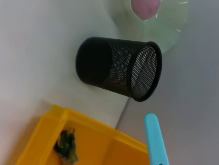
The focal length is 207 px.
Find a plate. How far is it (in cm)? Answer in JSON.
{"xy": [171, 24], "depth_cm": 44.3}
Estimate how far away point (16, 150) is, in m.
0.27
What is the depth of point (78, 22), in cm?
30.2
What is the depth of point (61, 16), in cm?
27.9
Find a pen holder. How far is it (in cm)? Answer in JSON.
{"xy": [119, 68], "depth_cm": 26.7}
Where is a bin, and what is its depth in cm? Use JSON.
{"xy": [86, 138], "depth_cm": 36.9}
